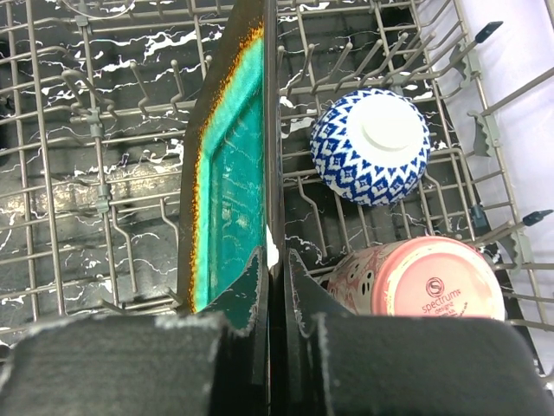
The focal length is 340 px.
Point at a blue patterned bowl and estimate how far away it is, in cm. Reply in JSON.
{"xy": [370, 143], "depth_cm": 28.6}
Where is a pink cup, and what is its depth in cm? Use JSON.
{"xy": [424, 276], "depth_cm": 20.5}
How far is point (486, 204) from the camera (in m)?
0.353
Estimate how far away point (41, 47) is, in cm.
36.3
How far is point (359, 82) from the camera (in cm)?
34.8
